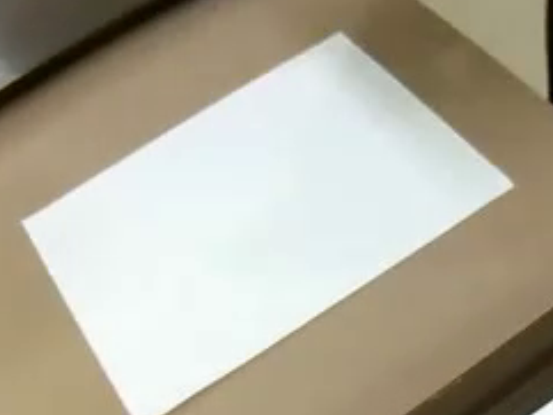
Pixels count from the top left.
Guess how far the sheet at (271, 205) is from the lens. Somewhere near 22.5 in.
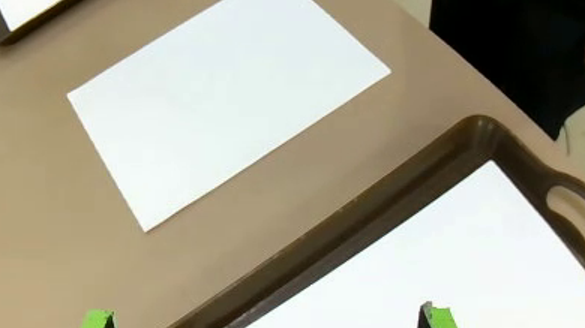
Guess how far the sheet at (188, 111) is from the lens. Somewhere near 22.0 in.
